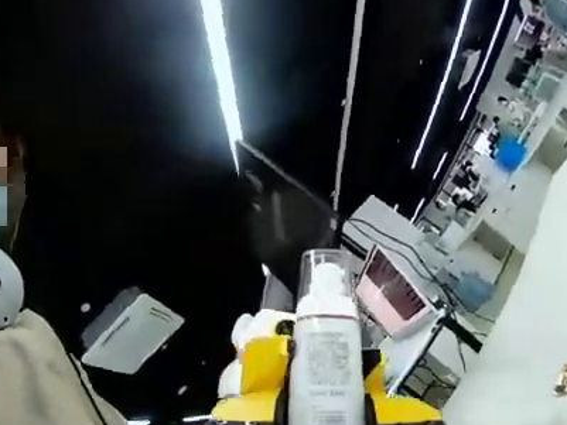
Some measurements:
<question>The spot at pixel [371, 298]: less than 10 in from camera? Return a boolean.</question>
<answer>False</answer>
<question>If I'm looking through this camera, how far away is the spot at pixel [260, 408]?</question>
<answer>83 mm.</answer>
